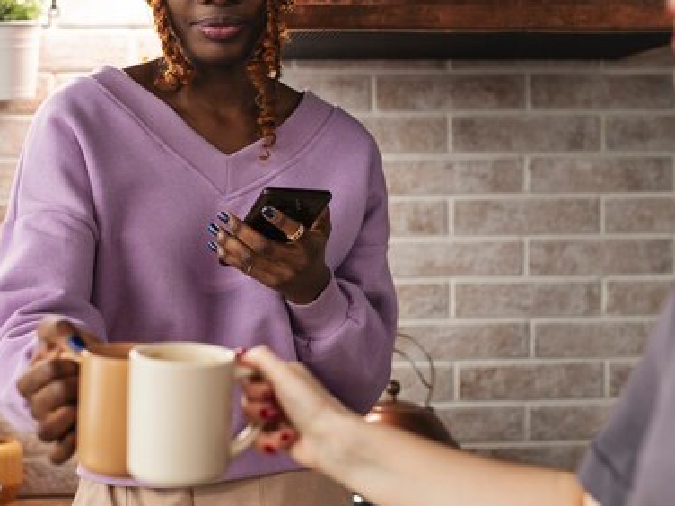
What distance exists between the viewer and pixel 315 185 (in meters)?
1.87

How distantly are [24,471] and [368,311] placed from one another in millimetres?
1133

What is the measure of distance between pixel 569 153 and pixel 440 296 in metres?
0.39

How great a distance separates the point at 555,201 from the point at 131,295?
129cm

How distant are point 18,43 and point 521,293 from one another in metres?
1.10

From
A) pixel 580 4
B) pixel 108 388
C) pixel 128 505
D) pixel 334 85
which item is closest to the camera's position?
pixel 108 388

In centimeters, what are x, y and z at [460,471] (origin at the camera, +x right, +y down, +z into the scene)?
(11, 19, 124)

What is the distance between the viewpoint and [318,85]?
273cm

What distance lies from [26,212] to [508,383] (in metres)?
1.38

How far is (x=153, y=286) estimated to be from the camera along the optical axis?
5.77 ft

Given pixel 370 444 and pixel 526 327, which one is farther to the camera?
pixel 526 327

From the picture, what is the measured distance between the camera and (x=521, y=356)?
2850 mm

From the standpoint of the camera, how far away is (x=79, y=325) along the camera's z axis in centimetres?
160

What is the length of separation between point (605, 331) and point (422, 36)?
0.83m

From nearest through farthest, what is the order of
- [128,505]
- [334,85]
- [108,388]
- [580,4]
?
[108,388], [128,505], [580,4], [334,85]

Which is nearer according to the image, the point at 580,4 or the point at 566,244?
the point at 580,4

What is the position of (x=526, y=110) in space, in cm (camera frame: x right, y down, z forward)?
(38, -29, 281)

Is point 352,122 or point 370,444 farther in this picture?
point 352,122

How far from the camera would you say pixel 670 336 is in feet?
3.59

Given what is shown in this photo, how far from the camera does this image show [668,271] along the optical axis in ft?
9.49

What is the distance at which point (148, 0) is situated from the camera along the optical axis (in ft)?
6.08

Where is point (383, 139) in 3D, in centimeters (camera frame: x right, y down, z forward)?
(9, -22, 276)

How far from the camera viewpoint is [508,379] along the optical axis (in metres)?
2.85
